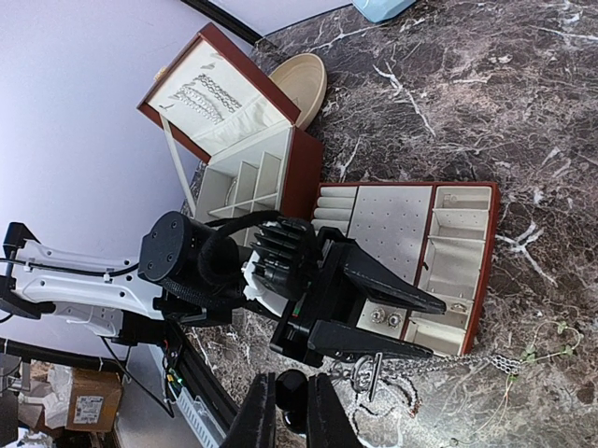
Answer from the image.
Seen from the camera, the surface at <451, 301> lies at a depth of 24 cm.
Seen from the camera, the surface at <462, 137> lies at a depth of 29 cm.
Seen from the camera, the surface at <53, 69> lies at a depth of 53 cm.
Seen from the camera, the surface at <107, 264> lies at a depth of 29 cm.
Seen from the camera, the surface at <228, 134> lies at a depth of 48 cm.
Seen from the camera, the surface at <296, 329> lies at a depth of 21 cm.
